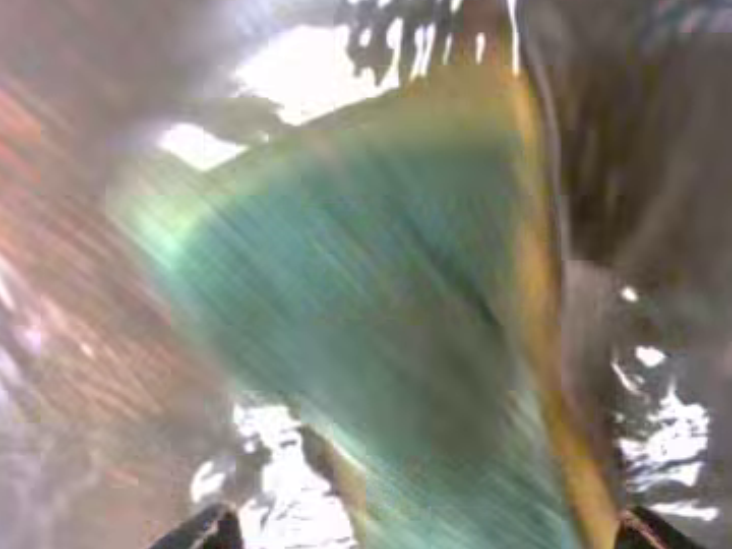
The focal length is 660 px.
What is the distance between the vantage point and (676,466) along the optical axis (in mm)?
117

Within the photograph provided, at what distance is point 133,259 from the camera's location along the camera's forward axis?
4.70 inches

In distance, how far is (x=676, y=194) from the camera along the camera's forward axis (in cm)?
10.2

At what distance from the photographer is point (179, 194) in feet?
0.37

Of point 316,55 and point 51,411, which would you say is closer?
point 316,55

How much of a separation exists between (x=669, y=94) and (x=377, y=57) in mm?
45

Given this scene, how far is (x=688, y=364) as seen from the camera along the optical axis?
0.362 feet

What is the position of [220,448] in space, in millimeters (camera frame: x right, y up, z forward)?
(-28, -33, 129)

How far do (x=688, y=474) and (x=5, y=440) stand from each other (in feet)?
0.43

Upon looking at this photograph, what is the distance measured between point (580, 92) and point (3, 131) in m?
0.09

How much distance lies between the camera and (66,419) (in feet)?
0.43

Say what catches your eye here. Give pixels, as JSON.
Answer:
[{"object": "blurred green-and-yellow sponge", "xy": [391, 303]}]

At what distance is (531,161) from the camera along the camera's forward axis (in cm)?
10.1

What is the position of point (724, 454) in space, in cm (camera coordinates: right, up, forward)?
(6.6, -3.3, 11.4)

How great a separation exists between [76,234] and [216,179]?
0.03 meters

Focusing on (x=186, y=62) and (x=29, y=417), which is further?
(x=29, y=417)

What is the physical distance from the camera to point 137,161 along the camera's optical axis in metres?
0.11
